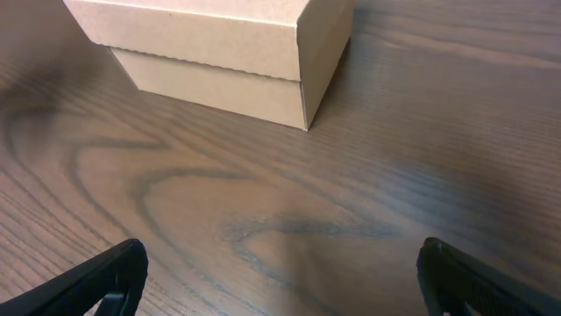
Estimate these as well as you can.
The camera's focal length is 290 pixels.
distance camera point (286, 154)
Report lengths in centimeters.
23.1 cm

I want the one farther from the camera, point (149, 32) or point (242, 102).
point (242, 102)

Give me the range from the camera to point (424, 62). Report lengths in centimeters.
26.1 cm

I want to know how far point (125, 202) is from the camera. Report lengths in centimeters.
23.0 cm

